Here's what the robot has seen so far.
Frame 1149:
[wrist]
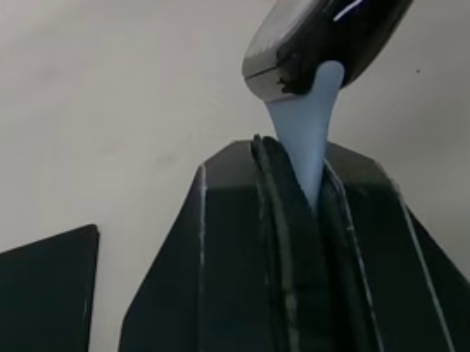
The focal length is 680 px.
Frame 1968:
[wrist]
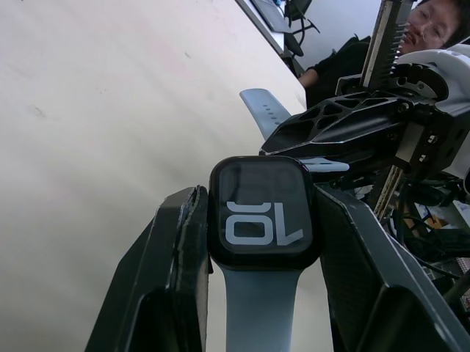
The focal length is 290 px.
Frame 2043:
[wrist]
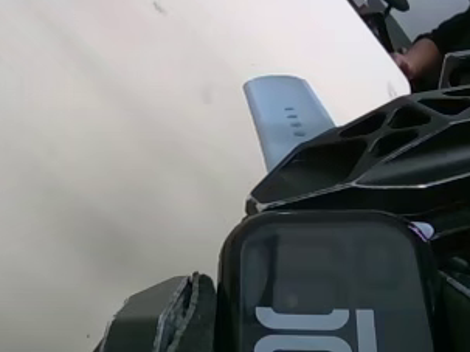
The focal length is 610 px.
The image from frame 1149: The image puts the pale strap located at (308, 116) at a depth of 8.0 centimetres.
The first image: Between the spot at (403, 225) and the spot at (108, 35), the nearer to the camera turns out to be the spot at (403, 225).
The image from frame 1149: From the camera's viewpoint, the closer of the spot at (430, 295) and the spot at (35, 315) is the spot at (430, 295).
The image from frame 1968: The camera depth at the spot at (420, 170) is 12.8 centimetres.
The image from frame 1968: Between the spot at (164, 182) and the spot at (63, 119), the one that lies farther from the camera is the spot at (164, 182).
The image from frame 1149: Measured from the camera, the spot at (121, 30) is 28.9 centimetres away.
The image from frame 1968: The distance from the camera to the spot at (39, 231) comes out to 12.1 centimetres.
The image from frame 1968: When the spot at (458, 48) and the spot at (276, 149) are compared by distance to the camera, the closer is the spot at (276, 149).
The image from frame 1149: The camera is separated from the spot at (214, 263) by 6.5 centimetres.
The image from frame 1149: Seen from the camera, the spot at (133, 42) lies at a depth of 28.0 centimetres.
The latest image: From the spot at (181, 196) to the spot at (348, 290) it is 15.4 centimetres.
